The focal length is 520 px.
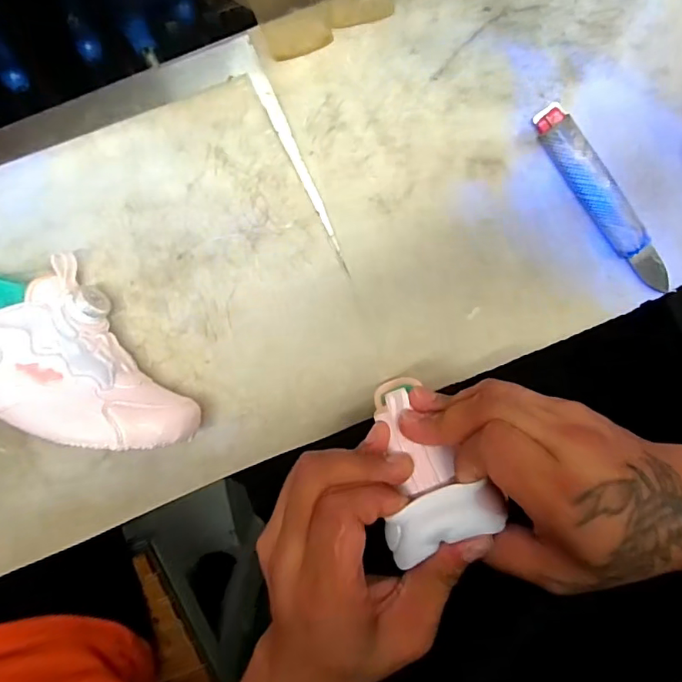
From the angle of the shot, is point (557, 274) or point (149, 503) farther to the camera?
point (149, 503)

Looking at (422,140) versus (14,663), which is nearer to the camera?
(422,140)

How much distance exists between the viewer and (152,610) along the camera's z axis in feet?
2.48

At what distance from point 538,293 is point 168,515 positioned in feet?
1.99

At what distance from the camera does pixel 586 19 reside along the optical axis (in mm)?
319

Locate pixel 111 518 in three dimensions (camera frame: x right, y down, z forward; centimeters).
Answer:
(-16.7, 12.7, 44.7)

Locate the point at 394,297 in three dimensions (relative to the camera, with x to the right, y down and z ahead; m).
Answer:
(0.042, -0.036, 0.388)

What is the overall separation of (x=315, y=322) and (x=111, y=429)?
14.4 cm

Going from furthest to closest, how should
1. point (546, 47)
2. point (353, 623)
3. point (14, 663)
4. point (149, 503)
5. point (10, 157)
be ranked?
point (14, 663) → point (149, 503) → point (10, 157) → point (546, 47) → point (353, 623)

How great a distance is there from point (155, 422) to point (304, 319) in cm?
11.7

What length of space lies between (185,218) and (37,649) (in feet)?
1.65

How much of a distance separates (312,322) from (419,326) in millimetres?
81

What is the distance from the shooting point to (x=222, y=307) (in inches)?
15.58

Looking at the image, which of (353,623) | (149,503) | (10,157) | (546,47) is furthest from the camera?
(149,503)

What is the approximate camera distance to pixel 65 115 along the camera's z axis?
380 millimetres

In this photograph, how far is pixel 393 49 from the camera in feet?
1.11

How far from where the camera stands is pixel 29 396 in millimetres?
349

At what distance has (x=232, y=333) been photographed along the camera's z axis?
400 mm

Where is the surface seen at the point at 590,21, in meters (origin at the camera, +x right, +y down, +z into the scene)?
(0.178, -0.230, 0.319)

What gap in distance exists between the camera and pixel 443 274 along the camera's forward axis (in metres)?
0.38

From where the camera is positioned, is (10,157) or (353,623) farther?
(10,157)

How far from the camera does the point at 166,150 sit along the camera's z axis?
1.206 ft

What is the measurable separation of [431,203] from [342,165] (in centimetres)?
7.0
